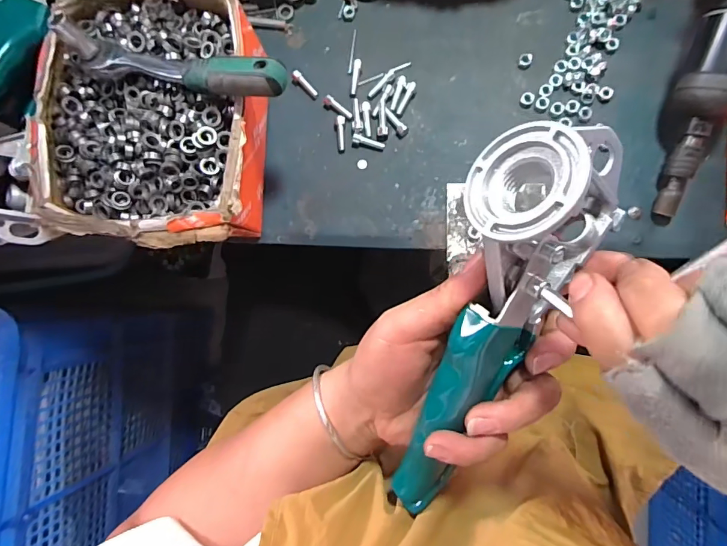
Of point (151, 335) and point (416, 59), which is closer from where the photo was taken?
point (416, 59)

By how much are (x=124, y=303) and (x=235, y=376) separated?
43.1 cm

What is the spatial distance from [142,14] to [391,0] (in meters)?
0.187

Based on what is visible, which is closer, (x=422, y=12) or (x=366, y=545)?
(x=366, y=545)

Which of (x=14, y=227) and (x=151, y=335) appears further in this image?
(x=151, y=335)

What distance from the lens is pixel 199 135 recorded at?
0.918ft

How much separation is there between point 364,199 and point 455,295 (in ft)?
0.545

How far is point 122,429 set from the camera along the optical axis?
64.8cm

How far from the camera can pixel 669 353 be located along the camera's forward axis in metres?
0.132

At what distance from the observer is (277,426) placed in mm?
279

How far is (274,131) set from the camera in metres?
0.346

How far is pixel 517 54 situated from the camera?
13.23 inches

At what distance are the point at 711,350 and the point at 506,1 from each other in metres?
0.321

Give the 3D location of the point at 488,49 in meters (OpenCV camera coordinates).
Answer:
(0.100, -0.178, 0.339)

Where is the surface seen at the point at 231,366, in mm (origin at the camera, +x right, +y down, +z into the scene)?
(-144, 102, 464)

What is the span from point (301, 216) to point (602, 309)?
0.789ft

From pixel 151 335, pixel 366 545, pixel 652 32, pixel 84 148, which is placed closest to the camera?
pixel 366 545

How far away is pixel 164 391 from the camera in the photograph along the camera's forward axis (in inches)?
29.42

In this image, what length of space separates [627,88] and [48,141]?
419 millimetres

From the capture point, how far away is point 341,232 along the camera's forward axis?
0.338 metres

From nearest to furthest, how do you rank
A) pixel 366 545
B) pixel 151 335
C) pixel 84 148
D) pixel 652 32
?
1. pixel 366 545
2. pixel 84 148
3. pixel 652 32
4. pixel 151 335

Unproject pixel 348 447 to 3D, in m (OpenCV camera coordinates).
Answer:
(-0.009, 0.105, 0.258)

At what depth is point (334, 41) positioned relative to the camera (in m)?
0.349
